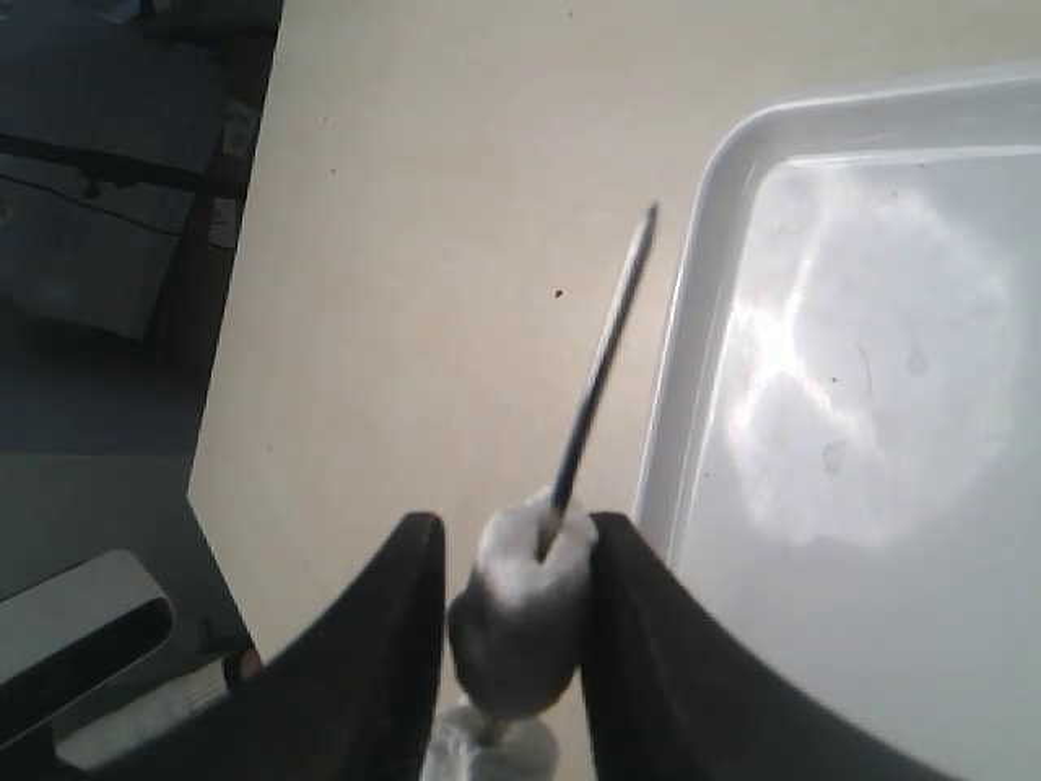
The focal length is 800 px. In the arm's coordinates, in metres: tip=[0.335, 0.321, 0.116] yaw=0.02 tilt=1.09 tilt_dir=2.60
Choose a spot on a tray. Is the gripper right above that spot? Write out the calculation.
Tray: pixel (840, 484)
Going straight down, the gripper lands at: (975, 540)
Gap right in the image ≈ -0.035 m
Gap up in the image ≈ 0.012 m
Image right, in the arm's axes = (cos(yaw), sin(yaw)) = (cos(0.02), sin(0.02)) = (1.000, 0.020)
Image up, in the arm's axes = (-sin(yaw), cos(yaw)) = (-0.020, 1.000)
Move = gap right × image right + gap up × image up = -0.035 × (1.000, 0.020) + 0.012 × (-0.020, 1.000) = (-0.035, 0.011) m
Target = tip + move = (0.335, 0.321) + (-0.035, 0.011) = (0.300, 0.332) m
Distance to move = √((-0.035)² + 0.011²) = 0.037 m
Lined up (within 0.02 m)? 0.037 ≥ 0.02, so no
